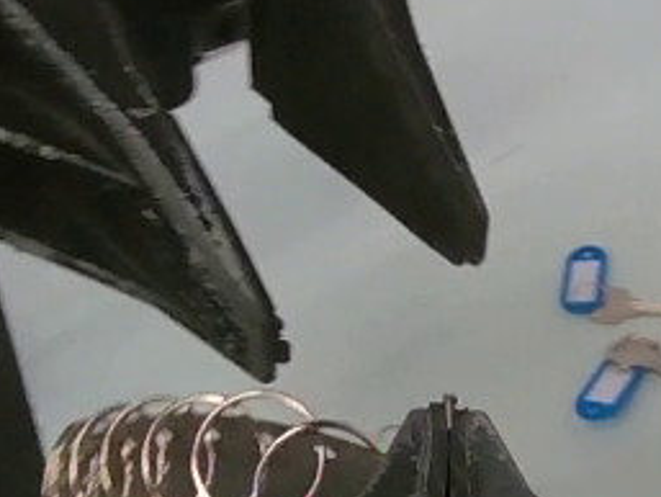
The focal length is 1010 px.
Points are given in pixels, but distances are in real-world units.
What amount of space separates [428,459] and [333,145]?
3.94 inches

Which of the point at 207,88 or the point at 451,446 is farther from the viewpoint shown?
the point at 207,88

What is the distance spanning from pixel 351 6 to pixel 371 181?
0.111 feet

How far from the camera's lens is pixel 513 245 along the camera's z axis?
0.56 m

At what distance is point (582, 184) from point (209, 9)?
40.0 cm

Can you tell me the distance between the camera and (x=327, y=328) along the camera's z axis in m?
0.56

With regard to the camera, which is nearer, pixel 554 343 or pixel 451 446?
pixel 451 446

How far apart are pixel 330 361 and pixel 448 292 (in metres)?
0.07

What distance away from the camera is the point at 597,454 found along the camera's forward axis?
45.3 cm

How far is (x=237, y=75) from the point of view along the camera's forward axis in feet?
2.49

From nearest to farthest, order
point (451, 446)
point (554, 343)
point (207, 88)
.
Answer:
point (451, 446) < point (554, 343) < point (207, 88)

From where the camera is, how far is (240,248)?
0.16 m

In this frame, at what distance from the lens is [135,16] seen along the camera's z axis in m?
0.20

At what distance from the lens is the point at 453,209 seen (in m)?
0.18

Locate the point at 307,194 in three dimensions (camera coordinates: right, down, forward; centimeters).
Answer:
(-1.3, -3.3, 64.4)

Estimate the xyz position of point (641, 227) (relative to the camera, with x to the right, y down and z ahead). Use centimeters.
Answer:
(17.2, -1.2, 54.1)

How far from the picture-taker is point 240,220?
64.4 cm

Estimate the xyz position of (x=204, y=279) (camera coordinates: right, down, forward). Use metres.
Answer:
(-0.019, 0.005, 0.161)

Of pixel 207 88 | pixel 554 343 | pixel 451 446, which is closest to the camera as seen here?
pixel 451 446

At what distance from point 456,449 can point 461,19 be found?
64.3 cm

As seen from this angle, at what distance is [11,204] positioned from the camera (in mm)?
193

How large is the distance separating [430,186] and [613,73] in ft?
1.63
